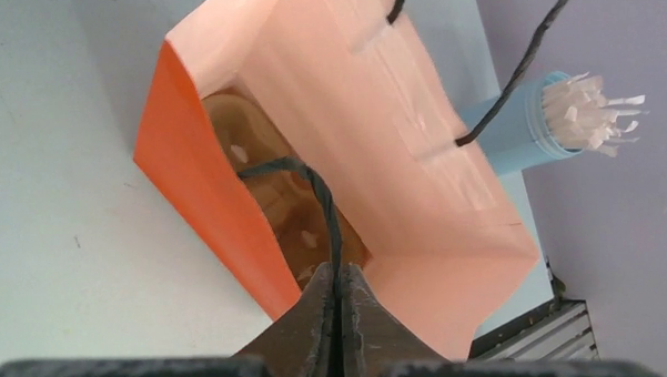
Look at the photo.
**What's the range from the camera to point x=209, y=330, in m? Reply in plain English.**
From the viewpoint of this photo, point x=209, y=330 is 0.450 metres away.

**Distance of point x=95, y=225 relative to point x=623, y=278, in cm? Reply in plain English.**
Between point x=623, y=278 and point x=95, y=225, the distance is 73.2 centimetres.

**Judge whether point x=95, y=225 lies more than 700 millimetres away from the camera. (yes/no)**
no

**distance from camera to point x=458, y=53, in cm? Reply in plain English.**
The distance between the lens and point x=458, y=53 is 73.2 centimetres.

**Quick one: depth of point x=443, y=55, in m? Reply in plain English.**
In this image, the depth of point x=443, y=55 is roughly 0.711 metres.

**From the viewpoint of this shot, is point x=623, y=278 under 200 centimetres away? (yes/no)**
yes

